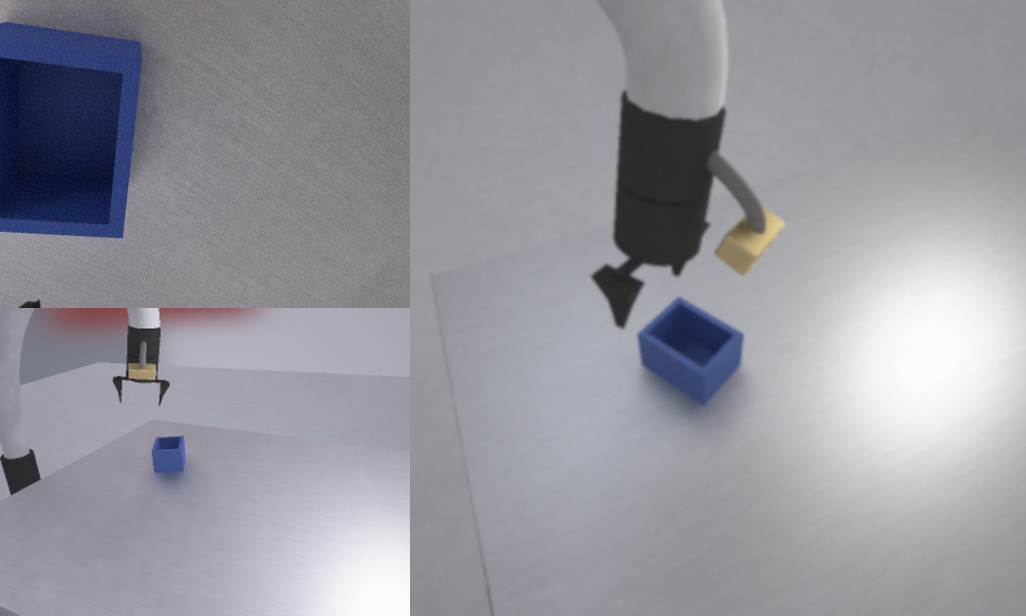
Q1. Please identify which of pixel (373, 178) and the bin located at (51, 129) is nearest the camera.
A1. the bin located at (51, 129)

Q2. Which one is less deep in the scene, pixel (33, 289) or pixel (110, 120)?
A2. pixel (110, 120)

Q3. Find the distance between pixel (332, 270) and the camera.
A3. 33.1 cm

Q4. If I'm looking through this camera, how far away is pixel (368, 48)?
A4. 26.5 cm

